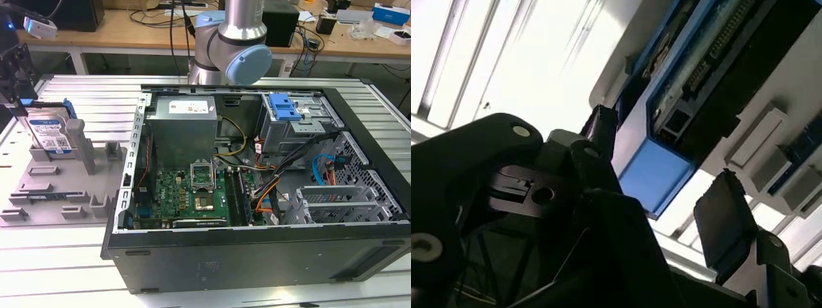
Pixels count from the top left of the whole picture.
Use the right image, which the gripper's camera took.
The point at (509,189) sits ten centimetres from the camera.
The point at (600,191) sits nine centimetres from the camera.
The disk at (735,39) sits twelve centimetres from the camera.
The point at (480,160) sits nine centimetres from the camera.
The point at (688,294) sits eight centimetres from the camera.
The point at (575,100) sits thirty centimetres from the camera.
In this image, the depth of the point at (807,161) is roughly twenty-eight centimetres.
